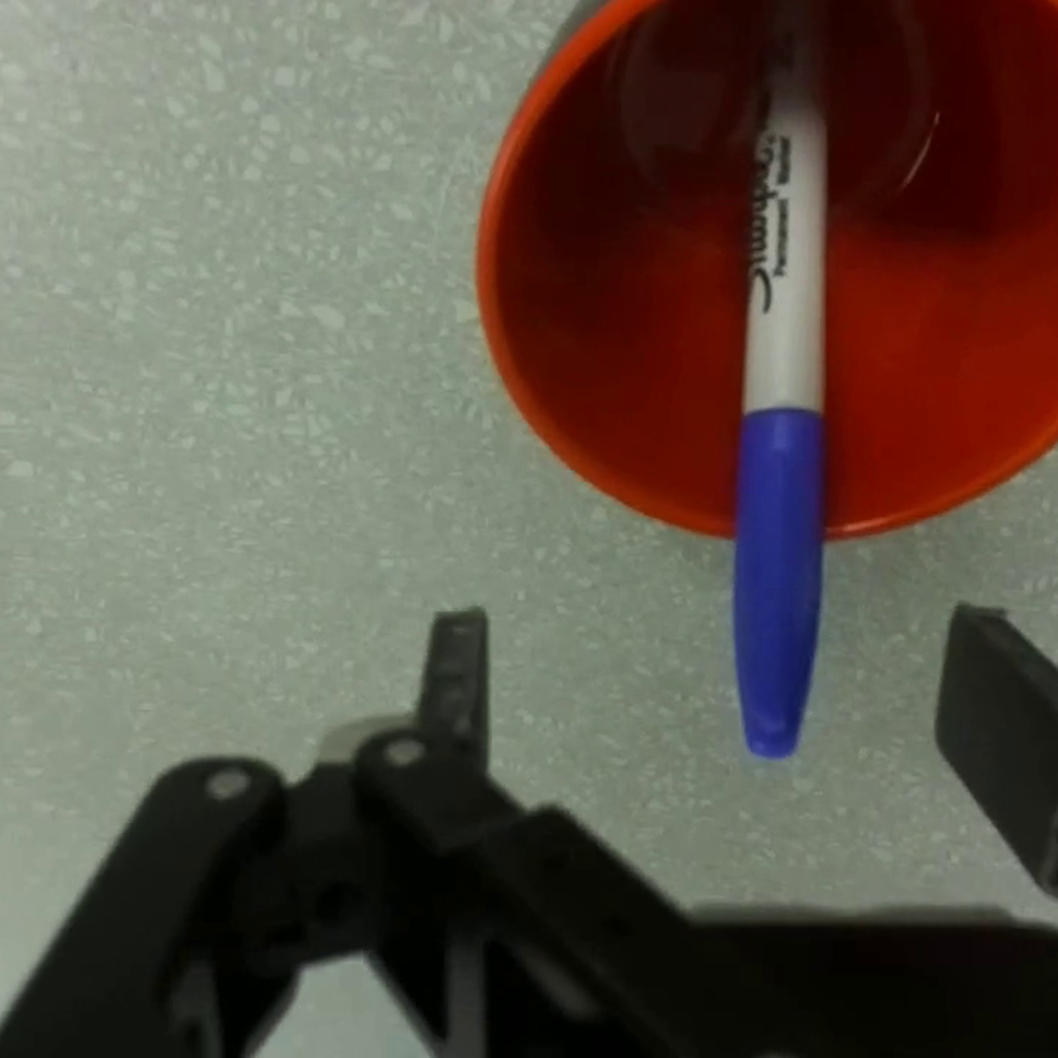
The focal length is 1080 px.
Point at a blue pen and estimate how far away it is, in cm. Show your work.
Position in the image: (781, 428)
Endpoints: (745, 377), (821, 379)
Size in pixels = √((821 − 745)² + (379 − 377)²) = 76 px
True size ≈ 1.1 cm
Distance = focal length × true size / size in pixels = 1080 × 1.1 / 76 = 15.6 cm
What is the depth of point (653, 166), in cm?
21.0
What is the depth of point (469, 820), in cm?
10.4
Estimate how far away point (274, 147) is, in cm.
23.2
